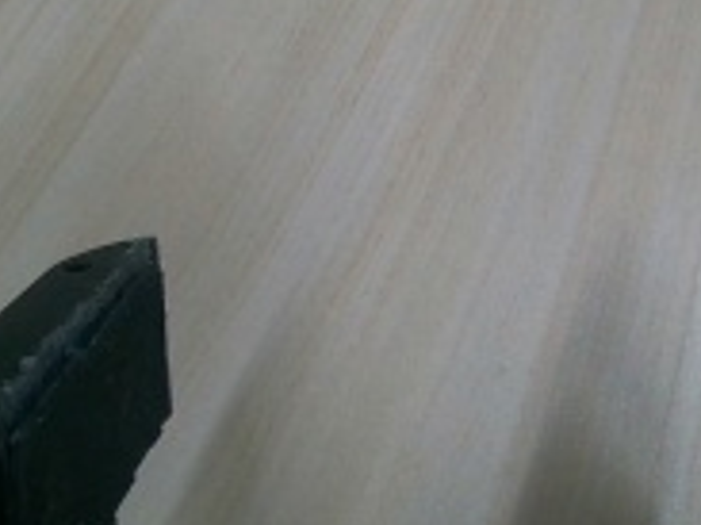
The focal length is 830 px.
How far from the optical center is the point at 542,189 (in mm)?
142

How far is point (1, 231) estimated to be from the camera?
134 mm

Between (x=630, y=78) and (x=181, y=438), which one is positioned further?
(x=630, y=78)

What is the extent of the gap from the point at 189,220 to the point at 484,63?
0.06 meters

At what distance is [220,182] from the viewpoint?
0.14 m

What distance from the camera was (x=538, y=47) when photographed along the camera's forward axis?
154 mm

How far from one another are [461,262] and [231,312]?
0.124 ft

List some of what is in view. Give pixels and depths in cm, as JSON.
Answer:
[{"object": "pale wood-grain table", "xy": [519, 63], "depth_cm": 15.2}]

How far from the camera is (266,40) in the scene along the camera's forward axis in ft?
0.50

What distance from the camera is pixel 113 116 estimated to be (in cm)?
14.3

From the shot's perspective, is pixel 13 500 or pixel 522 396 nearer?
pixel 13 500

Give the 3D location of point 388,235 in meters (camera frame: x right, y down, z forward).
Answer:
(0.007, -0.005, 0.137)

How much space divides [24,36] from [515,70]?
88 mm

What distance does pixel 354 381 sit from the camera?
0.419 feet

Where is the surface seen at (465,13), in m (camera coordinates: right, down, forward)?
(0.022, -0.048, 0.156)

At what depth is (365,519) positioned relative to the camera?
12.0cm

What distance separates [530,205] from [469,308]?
2.2 centimetres
